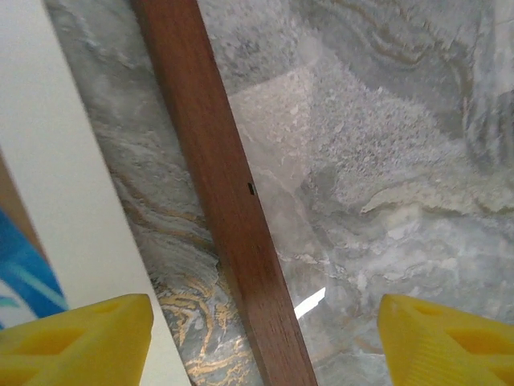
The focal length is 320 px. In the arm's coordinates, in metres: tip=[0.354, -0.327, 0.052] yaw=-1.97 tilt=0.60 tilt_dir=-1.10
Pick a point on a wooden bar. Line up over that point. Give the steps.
Wooden bar: pixel (172, 23)
Where the gripper would land: (240, 290)
Gap right in the image ≈ -0.024 m
Gap up in the image ≈ 0.091 m
Image right, in the arm's axes = (cos(yaw), sin(yaw)) = (cos(-1.97), sin(-1.97)) = (-0.389, -0.921)
Image up, in the arm's axes = (-sin(yaw), cos(yaw)) = (0.921, -0.389)
Move = gap right × image right + gap up × image up = -0.024 × (-0.389, -0.921) + 0.091 × (0.921, -0.389) = (0.093, -0.013) m
Goal = tip + move = (0.354, -0.327) + (0.093, -0.013) = (0.447, -0.340) m
Length of the move = √(0.093² + (-0.013)²) = 0.094 m
Lined up already (within 0.02 m)? 0.094 ≥ 0.02, so no
